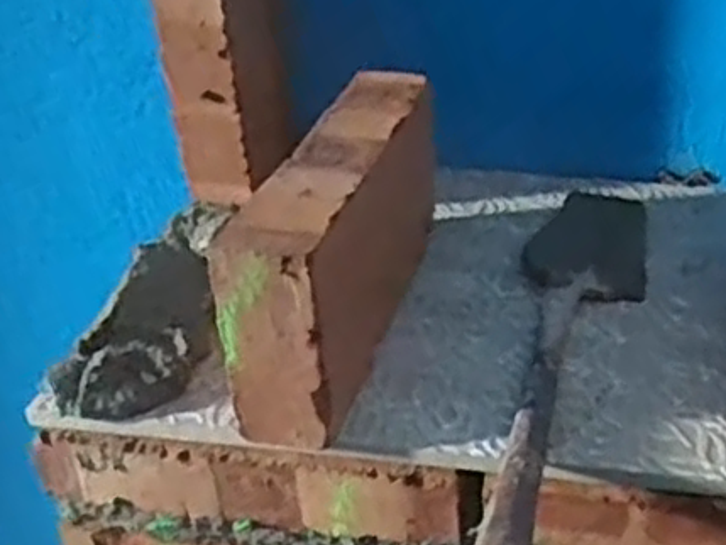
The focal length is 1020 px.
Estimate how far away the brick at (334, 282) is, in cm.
52.1
